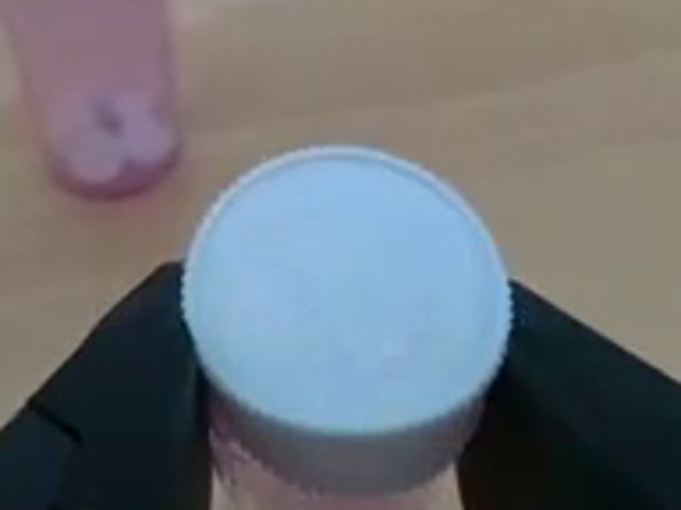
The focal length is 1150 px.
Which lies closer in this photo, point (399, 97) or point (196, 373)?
point (196, 373)

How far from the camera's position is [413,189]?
97 millimetres

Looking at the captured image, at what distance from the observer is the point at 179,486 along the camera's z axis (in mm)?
76

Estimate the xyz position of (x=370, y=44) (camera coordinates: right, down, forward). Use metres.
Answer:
(0.005, -0.037, 0.201)

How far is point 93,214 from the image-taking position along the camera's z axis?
0.586 feet

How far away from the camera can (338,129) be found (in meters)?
0.19

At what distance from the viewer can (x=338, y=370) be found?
0.09 meters

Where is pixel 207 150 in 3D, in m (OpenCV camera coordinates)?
(-0.022, -0.017, 0.187)

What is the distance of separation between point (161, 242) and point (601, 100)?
0.08 meters

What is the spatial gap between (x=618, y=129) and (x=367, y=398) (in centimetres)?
11.7

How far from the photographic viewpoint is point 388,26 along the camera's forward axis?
0.668 feet

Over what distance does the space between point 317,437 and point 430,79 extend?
119 millimetres

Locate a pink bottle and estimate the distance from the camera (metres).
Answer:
(342, 363), 0.089 metres

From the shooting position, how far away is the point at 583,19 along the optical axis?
0.21 meters

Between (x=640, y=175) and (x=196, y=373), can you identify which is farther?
(x=640, y=175)

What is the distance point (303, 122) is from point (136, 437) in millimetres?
124

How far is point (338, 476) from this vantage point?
0.09 metres

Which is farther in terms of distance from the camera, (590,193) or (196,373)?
(590,193)
